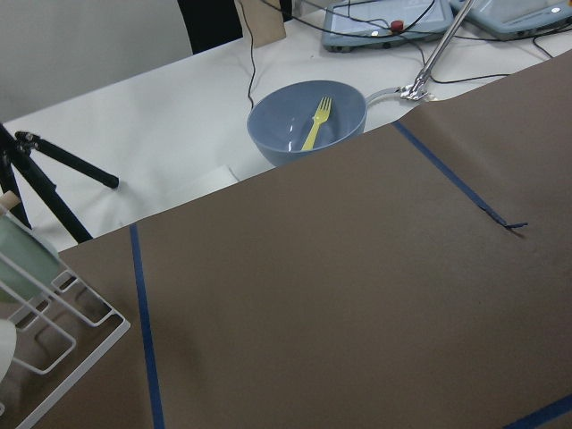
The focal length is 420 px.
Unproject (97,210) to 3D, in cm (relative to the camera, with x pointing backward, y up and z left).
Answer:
(-76.3, 1.2, 34.6)

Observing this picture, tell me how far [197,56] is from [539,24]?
31.32 inches

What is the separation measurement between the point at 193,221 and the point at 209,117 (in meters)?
0.41

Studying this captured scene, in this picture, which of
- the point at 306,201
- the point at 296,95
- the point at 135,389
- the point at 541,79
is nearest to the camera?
the point at 135,389

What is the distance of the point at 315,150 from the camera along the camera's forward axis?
0.60 meters

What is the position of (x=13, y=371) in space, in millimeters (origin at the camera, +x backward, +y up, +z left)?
(-444, -166, 293)

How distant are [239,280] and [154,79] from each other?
0.79 m

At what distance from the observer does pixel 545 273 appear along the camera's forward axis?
0.41 m

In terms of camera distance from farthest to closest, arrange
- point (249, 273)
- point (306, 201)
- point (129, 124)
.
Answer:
point (129, 124) → point (306, 201) → point (249, 273)

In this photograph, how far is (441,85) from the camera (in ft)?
2.64

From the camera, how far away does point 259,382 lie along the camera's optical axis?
39.0cm

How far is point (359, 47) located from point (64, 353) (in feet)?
2.77

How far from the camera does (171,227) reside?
546 mm

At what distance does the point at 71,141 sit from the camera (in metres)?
0.94

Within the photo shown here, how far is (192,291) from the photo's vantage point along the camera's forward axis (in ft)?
1.55

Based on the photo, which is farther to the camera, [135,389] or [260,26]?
[260,26]

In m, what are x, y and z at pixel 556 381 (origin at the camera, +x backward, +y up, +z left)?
(-0.342, -0.136, -0.223)

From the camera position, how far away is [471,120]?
57.0 centimetres

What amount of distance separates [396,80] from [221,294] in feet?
1.97

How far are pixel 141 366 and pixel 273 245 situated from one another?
0.19m

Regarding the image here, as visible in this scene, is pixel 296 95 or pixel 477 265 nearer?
pixel 477 265

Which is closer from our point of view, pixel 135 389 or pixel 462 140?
pixel 135 389

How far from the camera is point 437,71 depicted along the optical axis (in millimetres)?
837
